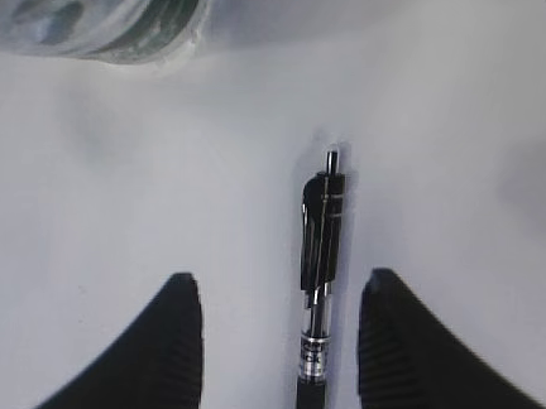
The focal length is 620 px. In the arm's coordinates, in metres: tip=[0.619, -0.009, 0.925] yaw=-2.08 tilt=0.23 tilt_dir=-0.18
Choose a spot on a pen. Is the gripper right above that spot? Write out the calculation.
Pen: pixel (324, 189)
Going straight down, the gripper lands at: (295, 154)
Gap right in the picture ≈ 0.012 m
Gap up in the picture ≈ -0.012 m
Picture right, in the arm's axes = (cos(yaw), sin(yaw)) = (cos(-2.08), sin(-2.08)) = (-0.487, -0.873)
Picture up, in the arm's axes = (-sin(yaw), cos(yaw)) = (0.873, -0.487)
Move = gap right × picture right + gap up × picture up = 0.012 × (-0.487, -0.873) + (-0.012) × (0.873, -0.487) = (-0.016, -0.005) m
Target = tip + move = (0.619, -0.009) + (-0.016, -0.005) = (0.603, -0.014) m
Length of the move = √((-0.016)² + (-0.005)²) = 0.017 m
Lined up (within 0.02 m)? 0.017 < 0.02, so yes
